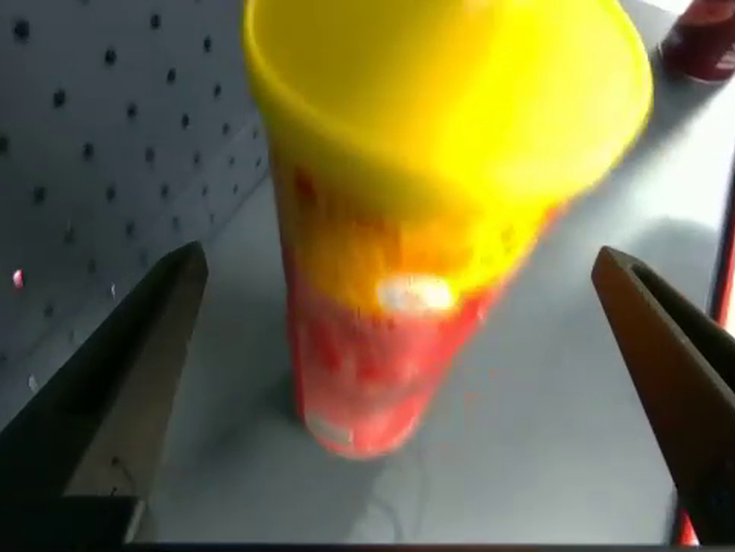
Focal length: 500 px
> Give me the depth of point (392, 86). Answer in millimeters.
~78 millimeters
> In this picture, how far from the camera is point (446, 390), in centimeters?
~26.8 centimeters
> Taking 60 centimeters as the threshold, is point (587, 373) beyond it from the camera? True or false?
False
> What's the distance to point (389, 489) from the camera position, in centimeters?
~24.0 centimeters
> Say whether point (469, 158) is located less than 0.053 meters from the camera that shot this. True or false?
False
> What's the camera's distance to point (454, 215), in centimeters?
~8.0 centimeters
